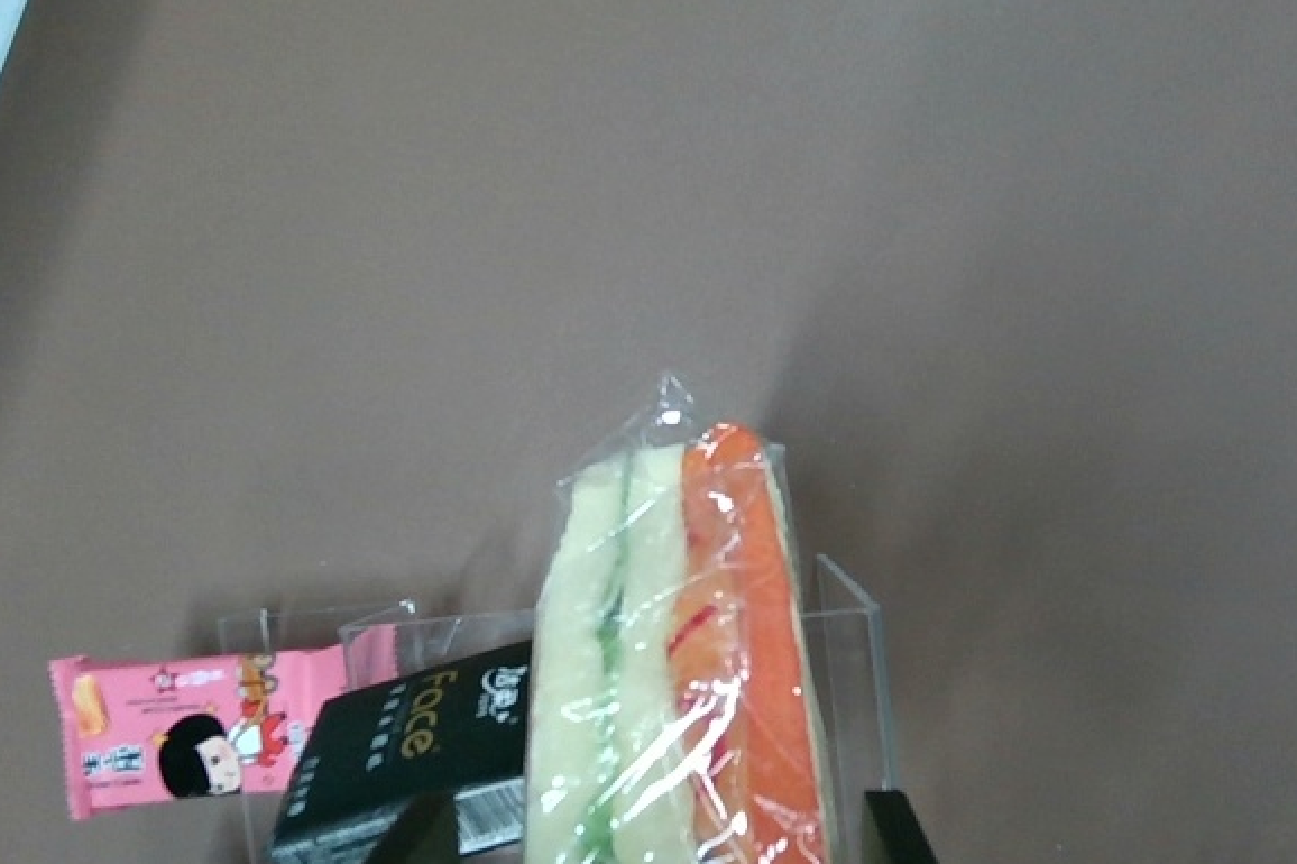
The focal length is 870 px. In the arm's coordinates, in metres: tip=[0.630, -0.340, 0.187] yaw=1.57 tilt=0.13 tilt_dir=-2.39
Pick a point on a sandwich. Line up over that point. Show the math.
Sandwich: at (678, 741)
Where the gripper would land: (666, 814)
Error right in the image ≈ 0.005 m
Error up in the image ≈ 0.017 m
Image right, in the arm's axes = (cos(yaw), sin(yaw)) = (cos(1.57), sin(1.57)) = (0.001, 1.000)
Image up, in the arm's axes = (-sin(yaw), cos(yaw)) = (-1.000, 0.001)
Move = error right · image right + error up · image up = 0.005 · (0.001, 1.000) + 0.017 · (-1.000, 0.001) = (-0.017, 0.005) m
New position = tip + move = (0.630, -0.340) + (-0.017, 0.005) = (0.613, -0.335) m
Distance to move = √((-0.017)² + 0.005²) = 0.018 m
Lined up before the move (within 0.02 m)? 0.018 < 0.02, so yes
